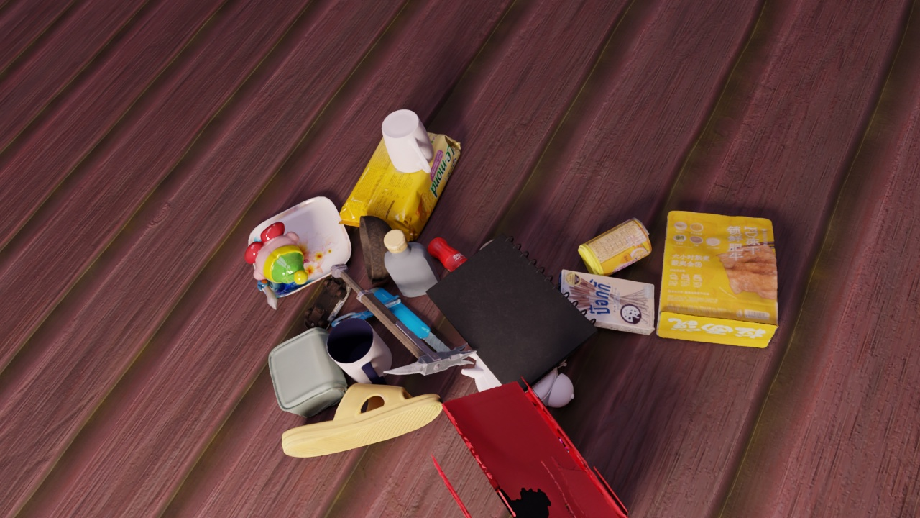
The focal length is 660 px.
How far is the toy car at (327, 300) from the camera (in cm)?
117.0
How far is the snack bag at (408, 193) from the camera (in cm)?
125.2
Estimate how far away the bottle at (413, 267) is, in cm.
110.0
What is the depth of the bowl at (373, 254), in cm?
116.2
